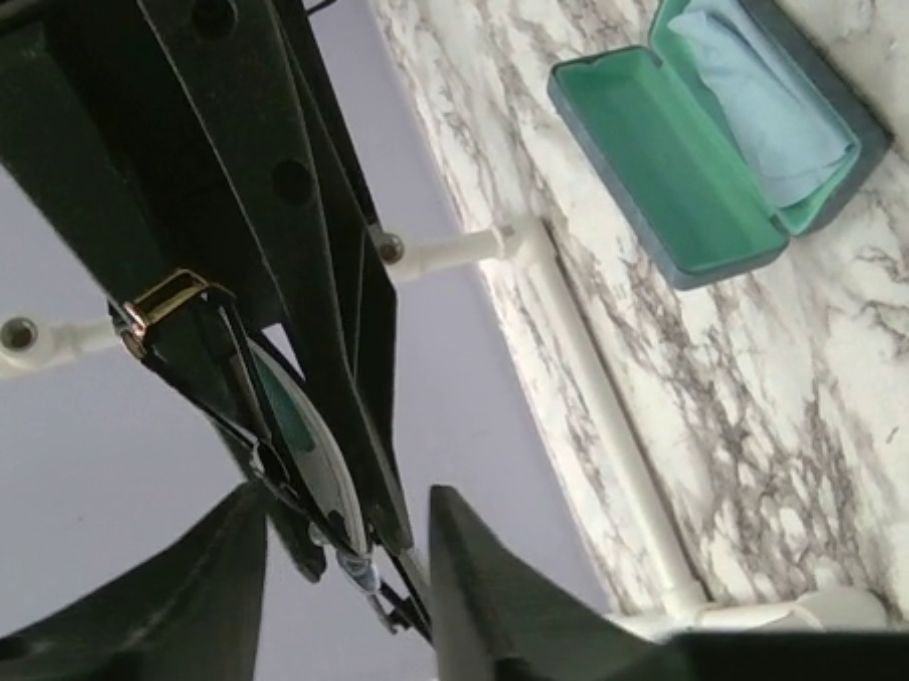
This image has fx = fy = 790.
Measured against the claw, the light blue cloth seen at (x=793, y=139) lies right.
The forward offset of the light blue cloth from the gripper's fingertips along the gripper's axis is 28.0 cm.
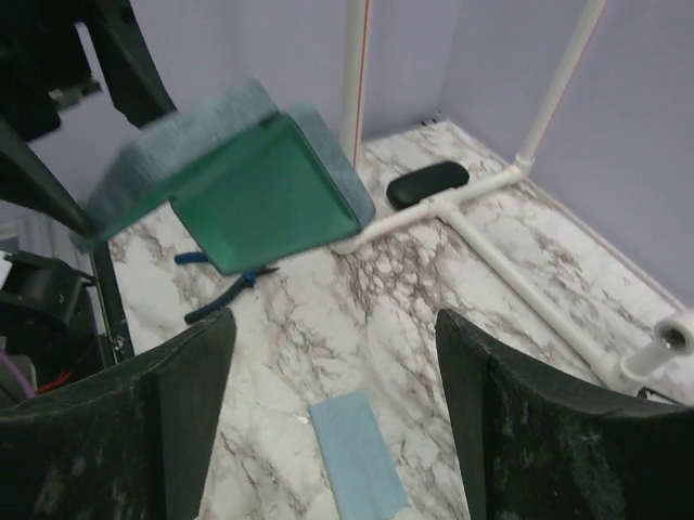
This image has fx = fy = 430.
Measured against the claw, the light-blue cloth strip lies right.
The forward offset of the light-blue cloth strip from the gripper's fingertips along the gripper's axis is 3.1 cm.
